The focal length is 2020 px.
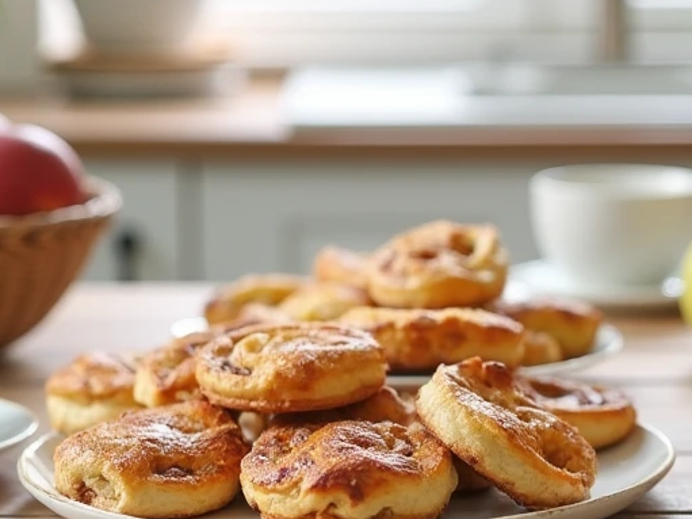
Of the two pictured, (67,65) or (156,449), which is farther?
(67,65)

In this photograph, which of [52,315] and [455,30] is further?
[455,30]

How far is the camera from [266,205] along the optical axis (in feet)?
8.50

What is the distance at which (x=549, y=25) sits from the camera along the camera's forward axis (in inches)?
131

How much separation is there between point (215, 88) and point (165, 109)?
0.14 m

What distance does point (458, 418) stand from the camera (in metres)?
1.02

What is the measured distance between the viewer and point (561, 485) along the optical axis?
1011 mm

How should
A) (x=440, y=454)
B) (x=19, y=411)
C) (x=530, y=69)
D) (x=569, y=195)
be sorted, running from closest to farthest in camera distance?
(x=440, y=454), (x=19, y=411), (x=569, y=195), (x=530, y=69)

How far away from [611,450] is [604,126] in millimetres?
1431

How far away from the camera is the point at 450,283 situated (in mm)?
1336

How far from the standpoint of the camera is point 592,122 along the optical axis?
101 inches

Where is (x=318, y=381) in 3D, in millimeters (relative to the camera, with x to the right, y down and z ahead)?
(-14, 63, 1060)

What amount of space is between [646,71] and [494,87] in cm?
23

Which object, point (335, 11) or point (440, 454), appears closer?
point (440, 454)

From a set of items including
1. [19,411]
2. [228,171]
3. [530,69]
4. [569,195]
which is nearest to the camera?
[19,411]

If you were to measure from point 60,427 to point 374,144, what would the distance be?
4.55 feet

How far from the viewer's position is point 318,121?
259cm

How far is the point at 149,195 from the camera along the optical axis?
2604mm

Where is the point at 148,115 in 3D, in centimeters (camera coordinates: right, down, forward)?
(-27, -20, 279)

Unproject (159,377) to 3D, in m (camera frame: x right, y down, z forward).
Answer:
(-0.11, 0.07, 1.16)

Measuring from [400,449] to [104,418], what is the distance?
0.74 feet

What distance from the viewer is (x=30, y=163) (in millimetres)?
1455

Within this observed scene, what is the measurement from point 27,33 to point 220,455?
2189 mm
